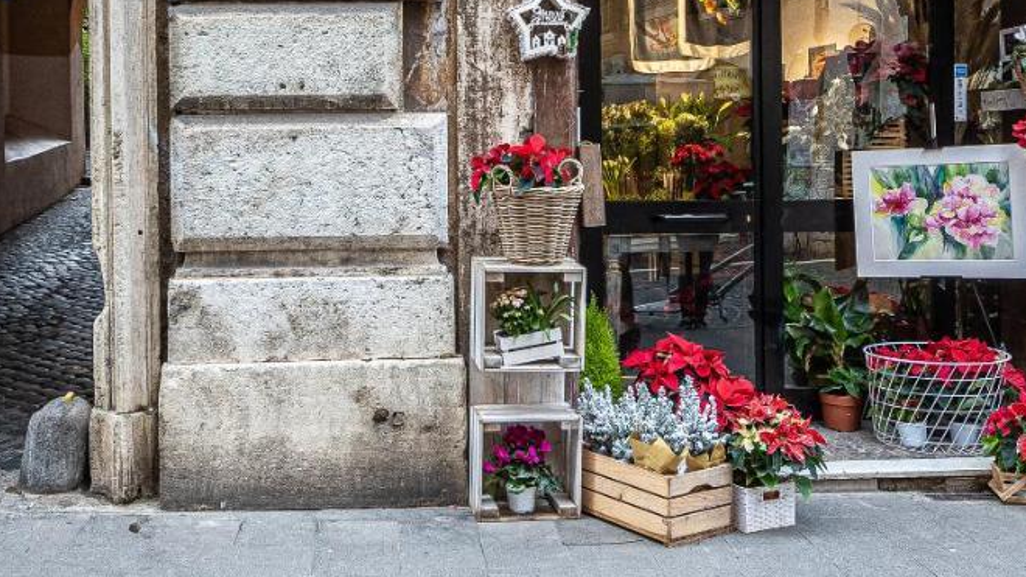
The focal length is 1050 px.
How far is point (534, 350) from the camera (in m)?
4.32
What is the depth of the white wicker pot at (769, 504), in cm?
418.0
